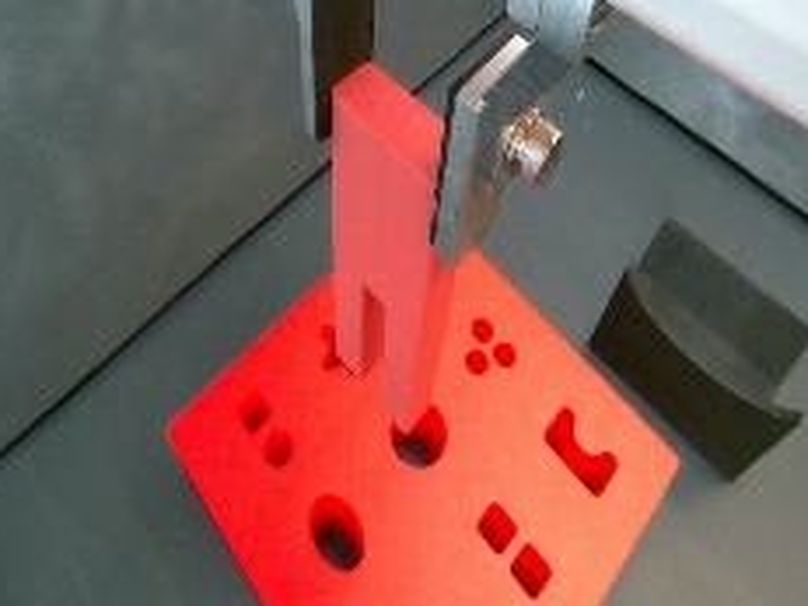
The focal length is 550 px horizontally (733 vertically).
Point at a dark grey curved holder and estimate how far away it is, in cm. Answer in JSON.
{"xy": [687, 352], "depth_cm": 36.2}
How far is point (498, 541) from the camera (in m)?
0.33
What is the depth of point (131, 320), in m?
0.42
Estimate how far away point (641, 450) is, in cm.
33.8
